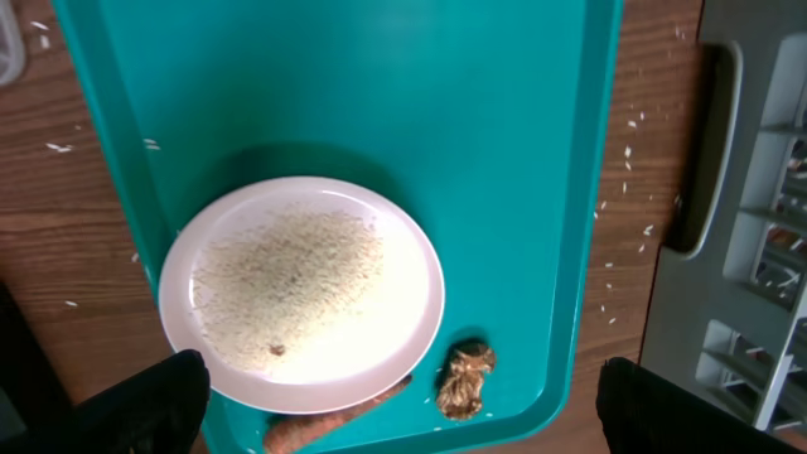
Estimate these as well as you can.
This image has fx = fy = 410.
As seen in the frame, should the teal tray at (430, 100) be carried up or down to reach the plate at (376, 355)?
down
Imagine someone sliding the teal tray at (430, 100) over to the dish rack at (724, 347). Right or left, in the image?
right
As pictured, is the plate at (376, 355) to the left or the right of the gripper fingers?
left
As the frame is displayed, does the teal tray at (430, 100) sit down or up from the dish rack at (724, 347)?
up
